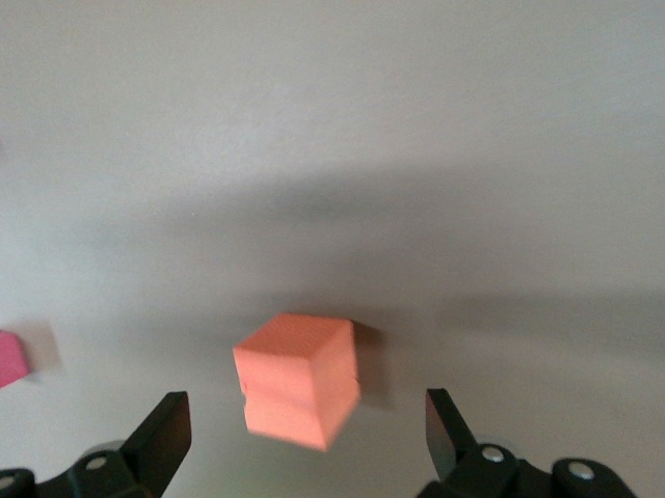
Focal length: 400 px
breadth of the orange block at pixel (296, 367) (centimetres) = 7.7
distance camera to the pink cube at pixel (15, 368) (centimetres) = 45.8
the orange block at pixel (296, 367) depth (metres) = 0.231
